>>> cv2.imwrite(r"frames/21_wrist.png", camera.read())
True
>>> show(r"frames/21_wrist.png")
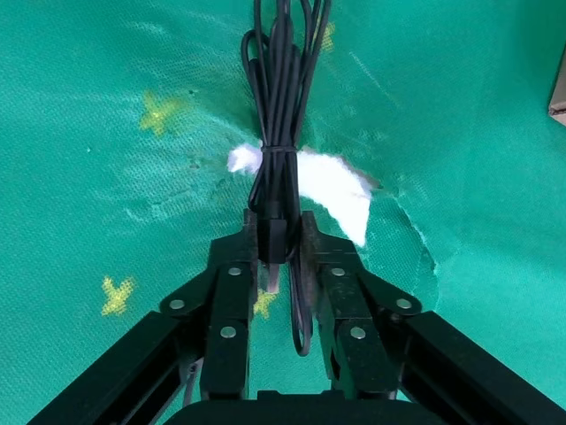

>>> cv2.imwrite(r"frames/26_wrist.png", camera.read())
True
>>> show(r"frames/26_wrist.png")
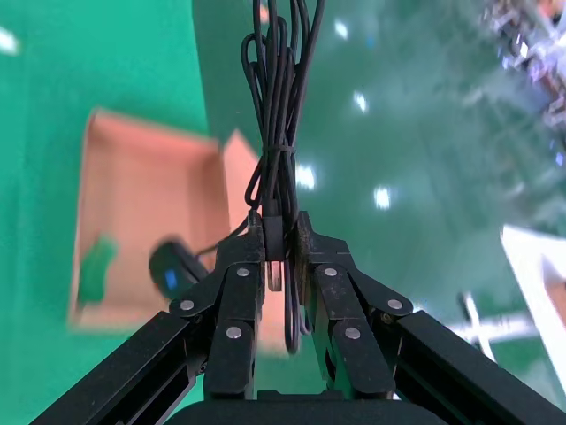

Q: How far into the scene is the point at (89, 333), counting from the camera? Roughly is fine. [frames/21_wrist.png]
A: About 139 mm from the camera.
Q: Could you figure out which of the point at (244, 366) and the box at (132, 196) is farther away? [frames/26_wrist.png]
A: I think the box at (132, 196).
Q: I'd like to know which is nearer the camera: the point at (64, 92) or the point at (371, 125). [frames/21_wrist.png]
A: The point at (64, 92) is nearer the lens.
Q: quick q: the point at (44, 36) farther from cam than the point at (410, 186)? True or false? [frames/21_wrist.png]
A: False.
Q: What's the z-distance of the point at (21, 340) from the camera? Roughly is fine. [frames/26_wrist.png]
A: I'd say 325 mm.
